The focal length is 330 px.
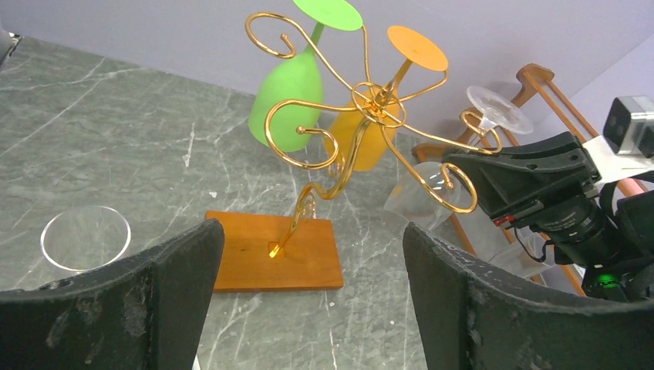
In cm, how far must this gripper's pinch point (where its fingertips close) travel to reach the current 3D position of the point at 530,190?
26.2

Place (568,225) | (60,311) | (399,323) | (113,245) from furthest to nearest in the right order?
(399,323) > (568,225) > (113,245) > (60,311)

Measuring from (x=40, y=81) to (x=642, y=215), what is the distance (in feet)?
2.614

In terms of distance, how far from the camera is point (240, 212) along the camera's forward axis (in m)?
0.543

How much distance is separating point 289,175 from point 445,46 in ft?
1.387

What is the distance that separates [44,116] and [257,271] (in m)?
0.393

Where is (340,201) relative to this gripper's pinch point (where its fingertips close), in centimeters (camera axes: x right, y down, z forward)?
(3.4, 1.1, 50.5)

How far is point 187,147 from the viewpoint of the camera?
1.868ft

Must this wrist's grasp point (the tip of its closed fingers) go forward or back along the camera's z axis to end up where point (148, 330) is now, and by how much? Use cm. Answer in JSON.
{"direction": "back", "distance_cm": 6.2}

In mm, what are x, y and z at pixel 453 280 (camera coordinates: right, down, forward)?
(35, 26, 92)

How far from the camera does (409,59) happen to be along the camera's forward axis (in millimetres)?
338

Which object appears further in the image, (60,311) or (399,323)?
(399,323)

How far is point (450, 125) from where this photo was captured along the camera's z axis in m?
0.894

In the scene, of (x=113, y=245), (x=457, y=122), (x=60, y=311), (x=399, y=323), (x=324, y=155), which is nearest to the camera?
(x=60, y=311)

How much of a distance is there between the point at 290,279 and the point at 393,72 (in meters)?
0.497

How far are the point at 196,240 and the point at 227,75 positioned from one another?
0.629 m

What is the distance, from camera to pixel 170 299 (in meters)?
0.100

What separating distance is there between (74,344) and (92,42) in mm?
702

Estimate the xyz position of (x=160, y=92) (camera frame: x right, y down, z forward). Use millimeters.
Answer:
(-306, -174, 612)

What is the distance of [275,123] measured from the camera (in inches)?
15.37

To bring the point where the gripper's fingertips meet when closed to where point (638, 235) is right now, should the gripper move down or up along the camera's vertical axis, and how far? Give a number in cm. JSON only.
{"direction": "down", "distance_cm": 2.8}

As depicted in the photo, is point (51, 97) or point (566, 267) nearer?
point (51, 97)

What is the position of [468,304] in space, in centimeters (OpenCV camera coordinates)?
(3.5, 2.9, 8.2)

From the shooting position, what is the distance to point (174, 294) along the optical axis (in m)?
0.102

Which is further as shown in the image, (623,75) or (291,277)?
(623,75)

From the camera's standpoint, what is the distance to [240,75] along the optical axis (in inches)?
26.79

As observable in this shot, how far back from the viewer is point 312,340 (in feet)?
1.564
